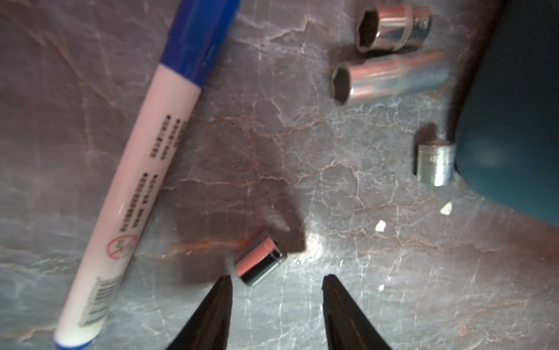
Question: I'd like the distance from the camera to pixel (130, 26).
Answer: ~7.0 cm

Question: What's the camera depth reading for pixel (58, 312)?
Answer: ~8.8 cm

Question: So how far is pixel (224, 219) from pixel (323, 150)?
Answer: ~5.8 cm

